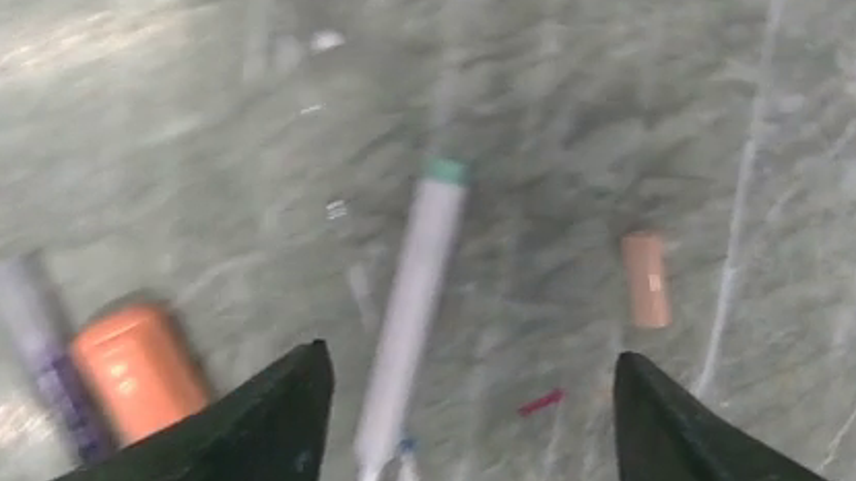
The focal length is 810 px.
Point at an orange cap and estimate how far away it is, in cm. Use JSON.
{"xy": [128, 354], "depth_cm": 21.3}
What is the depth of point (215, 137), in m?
0.224
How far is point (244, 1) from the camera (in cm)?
21.9
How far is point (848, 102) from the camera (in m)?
0.274
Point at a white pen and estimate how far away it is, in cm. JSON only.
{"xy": [380, 442], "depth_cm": 24.5}
